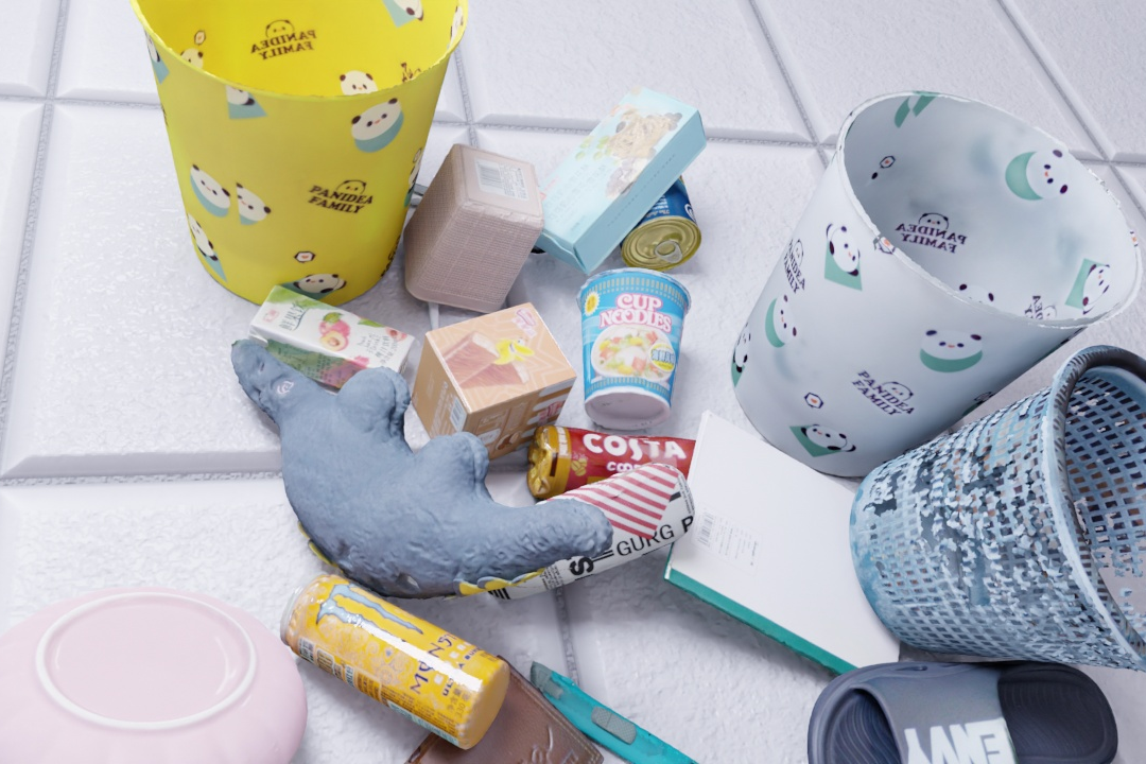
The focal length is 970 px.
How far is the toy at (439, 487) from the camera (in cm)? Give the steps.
Opposite edges: (234, 343), (557, 562)
True span parallel to the image plane: about 26.8 cm
Span in pixels = sqrt((557 - 234)^2 + (562 - 343)^2) = 390 px
Distance from the camera = focal length * true span / span in pixels = 970 * 26.8 / 390 = 66.7 cm
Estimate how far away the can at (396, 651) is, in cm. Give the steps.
Opposite edges: (288, 605), (498, 712)
True span parallel to the image plane: about 15.2 cm
Span in pixels = sqrt((498 - 288)^2 + (712 - 605)^2) = 236 px
Distance from the camera = focal length * true span / span in pixels = 970 * 15.2 / 236 = 62.5 cm
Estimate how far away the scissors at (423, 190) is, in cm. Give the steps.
Opposite edges: (411, 197), (543, 249)
True span parallel to the image plane: about 13.4 cm
Span in pixels = sqrt((543 - 411)^2 + (249 - 197)^2) = 142 px
Distance from the camera = focal length * true span / span in pixels = 970 * 13.4 / 142 = 91.5 cm
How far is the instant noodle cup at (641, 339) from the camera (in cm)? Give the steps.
Opposite edges: (634, 268), (634, 430)
True span parallel to the image plane: about 13.6 cm
Span in pixels = 430 - 268 = 162 px
Distance from the camera = focal length * true span / span in pixels = 970 * 13.6 / 162 = 81.4 cm
